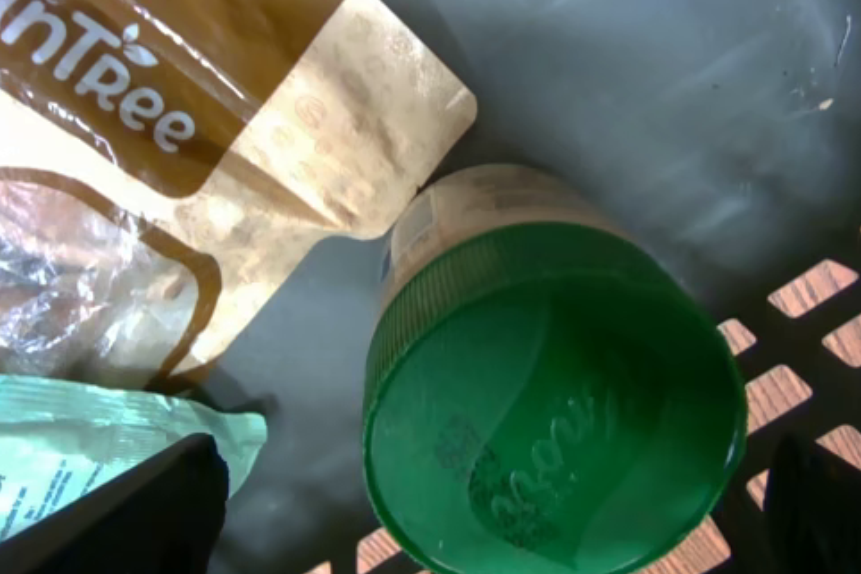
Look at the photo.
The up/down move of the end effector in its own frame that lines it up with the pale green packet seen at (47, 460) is 0.039 m down.
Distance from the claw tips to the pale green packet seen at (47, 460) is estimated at 0.122 m.
